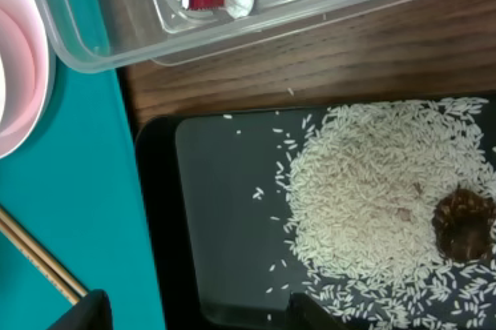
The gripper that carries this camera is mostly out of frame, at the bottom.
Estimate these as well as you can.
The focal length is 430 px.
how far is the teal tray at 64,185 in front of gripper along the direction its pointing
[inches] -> 9.5 inches more.
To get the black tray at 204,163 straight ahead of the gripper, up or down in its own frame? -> The gripper should go down.
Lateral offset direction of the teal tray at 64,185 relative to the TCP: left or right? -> The teal tray at 64,185? left.
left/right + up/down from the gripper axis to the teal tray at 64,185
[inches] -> It's 4.3 inches to the left and 3.9 inches down.
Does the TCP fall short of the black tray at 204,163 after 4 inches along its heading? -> yes
